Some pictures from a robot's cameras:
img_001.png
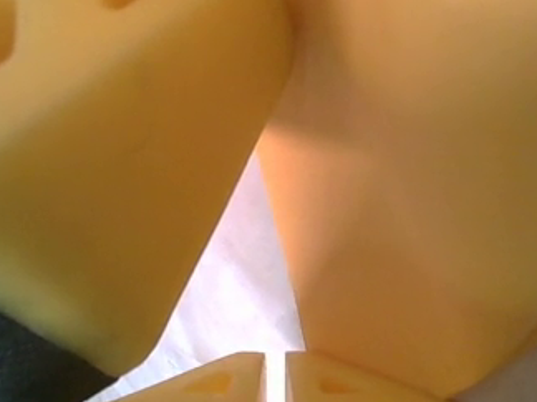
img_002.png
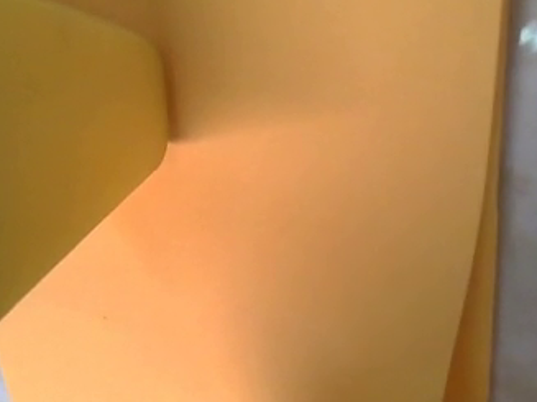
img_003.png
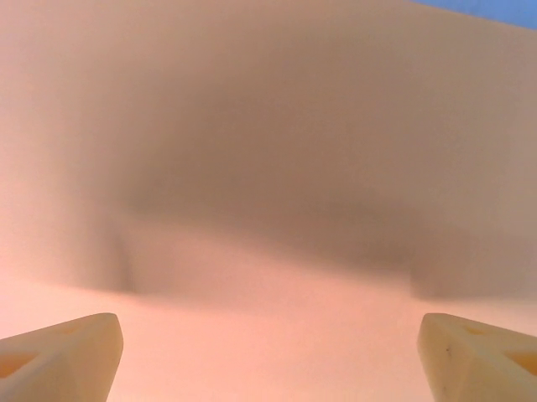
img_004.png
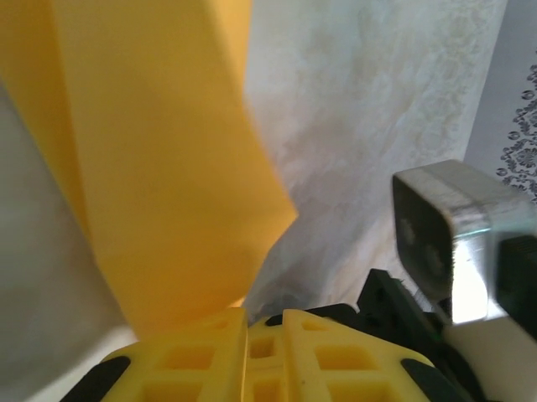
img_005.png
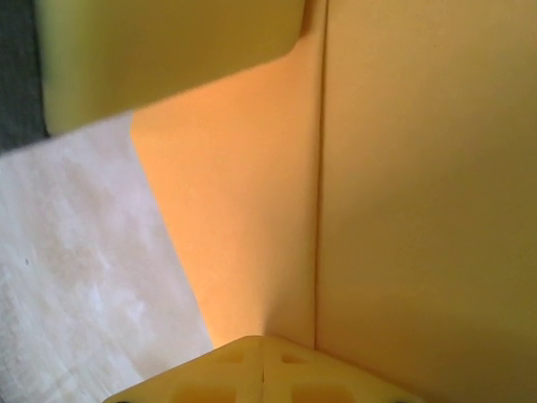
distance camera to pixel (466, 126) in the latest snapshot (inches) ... 2
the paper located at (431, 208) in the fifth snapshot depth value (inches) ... 2
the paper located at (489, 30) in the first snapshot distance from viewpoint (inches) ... 2
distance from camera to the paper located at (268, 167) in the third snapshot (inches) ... 4
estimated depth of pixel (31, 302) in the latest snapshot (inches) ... 8
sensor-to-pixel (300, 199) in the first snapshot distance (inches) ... 3
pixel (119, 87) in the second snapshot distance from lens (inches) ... 3
